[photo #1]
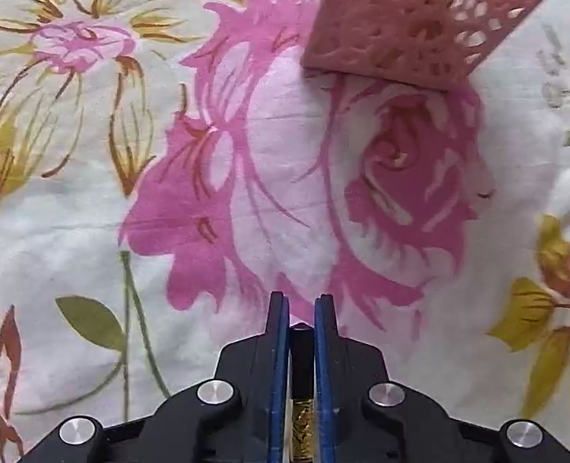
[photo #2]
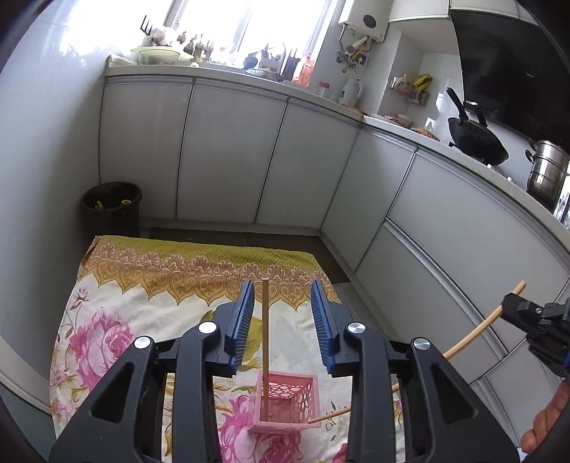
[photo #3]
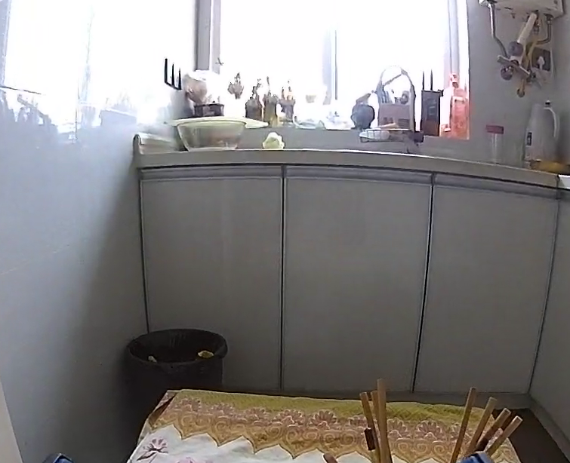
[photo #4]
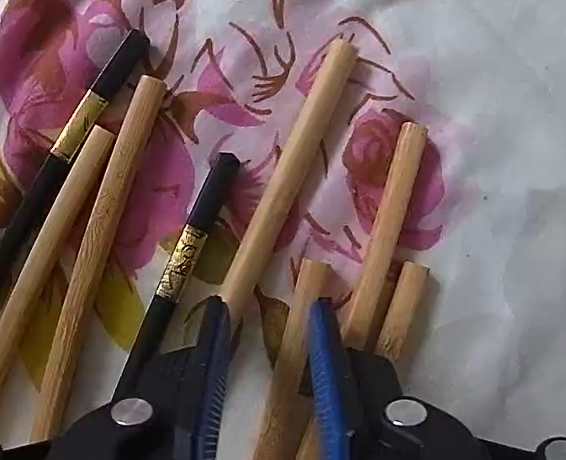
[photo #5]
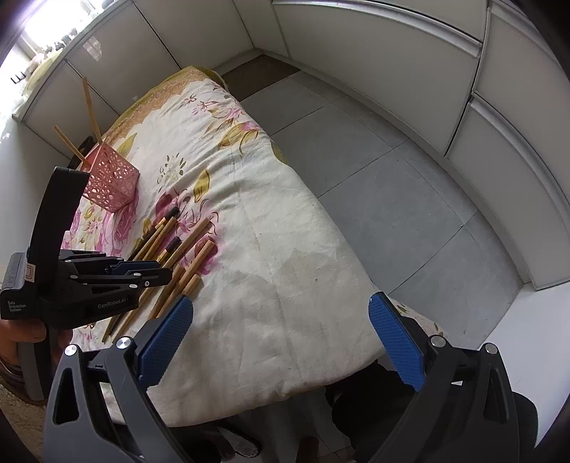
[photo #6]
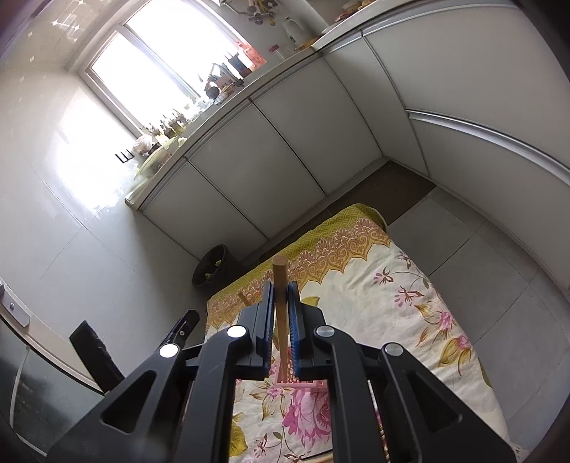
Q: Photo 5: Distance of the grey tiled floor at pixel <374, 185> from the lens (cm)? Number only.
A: 53
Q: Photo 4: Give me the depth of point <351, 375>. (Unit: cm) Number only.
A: 10
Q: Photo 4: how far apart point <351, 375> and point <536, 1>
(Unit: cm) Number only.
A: 14
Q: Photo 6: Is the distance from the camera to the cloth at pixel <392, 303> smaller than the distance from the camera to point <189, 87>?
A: yes
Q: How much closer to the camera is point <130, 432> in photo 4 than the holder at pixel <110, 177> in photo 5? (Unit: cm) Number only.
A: 18
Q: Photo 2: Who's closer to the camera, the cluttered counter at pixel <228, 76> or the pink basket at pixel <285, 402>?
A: pink basket
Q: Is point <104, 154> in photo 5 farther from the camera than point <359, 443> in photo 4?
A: yes
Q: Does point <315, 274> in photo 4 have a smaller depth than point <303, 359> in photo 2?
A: yes
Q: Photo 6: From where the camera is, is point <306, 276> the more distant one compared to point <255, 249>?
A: no
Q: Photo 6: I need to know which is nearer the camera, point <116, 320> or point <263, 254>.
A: point <116, 320>
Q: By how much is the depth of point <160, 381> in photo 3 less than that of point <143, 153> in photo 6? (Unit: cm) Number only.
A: 30
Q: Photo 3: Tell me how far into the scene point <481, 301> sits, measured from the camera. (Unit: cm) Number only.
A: 127
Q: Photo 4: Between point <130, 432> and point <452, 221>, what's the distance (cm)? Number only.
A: 11
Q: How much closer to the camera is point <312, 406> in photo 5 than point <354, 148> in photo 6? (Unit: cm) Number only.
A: 64
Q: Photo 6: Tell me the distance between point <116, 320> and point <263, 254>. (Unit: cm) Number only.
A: 89
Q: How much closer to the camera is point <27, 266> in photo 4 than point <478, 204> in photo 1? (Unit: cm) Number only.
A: 3
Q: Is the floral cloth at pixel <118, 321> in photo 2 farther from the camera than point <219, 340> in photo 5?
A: yes
